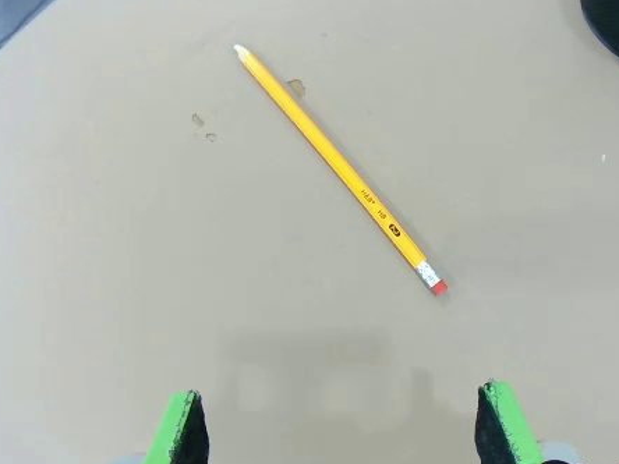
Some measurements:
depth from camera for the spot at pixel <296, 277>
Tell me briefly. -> 25.2cm, roughly.
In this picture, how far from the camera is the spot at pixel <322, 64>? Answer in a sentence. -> The camera is 27.1cm from the spot at pixel <322, 64>.
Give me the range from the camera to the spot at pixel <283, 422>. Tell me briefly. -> Maybe 24.0cm.
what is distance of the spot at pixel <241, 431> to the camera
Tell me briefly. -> Close to 24.2cm.
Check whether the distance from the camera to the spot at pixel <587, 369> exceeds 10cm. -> yes
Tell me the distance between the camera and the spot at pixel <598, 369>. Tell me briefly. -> About 21.7cm.
